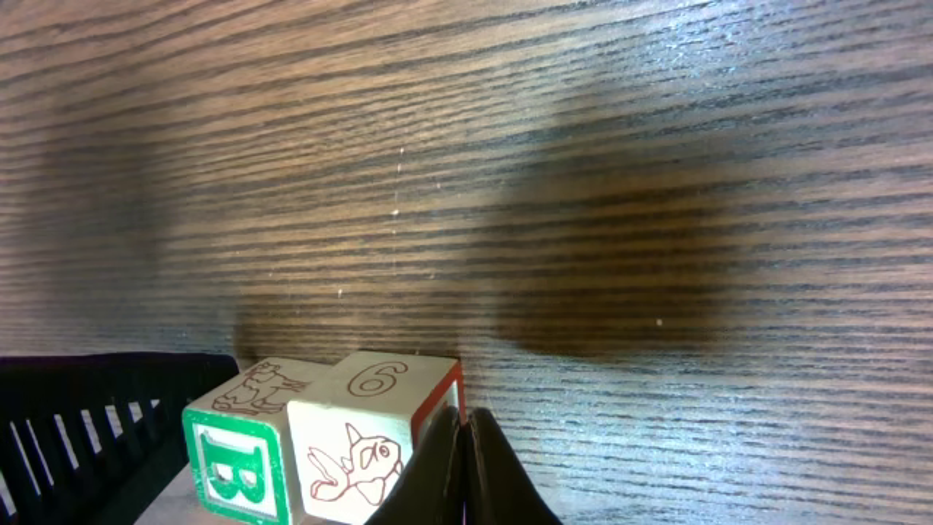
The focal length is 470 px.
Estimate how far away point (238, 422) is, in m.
0.108
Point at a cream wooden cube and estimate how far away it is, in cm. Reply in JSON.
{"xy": [360, 414], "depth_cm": 9.7}
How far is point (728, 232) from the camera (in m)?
0.094
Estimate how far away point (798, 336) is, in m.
0.093
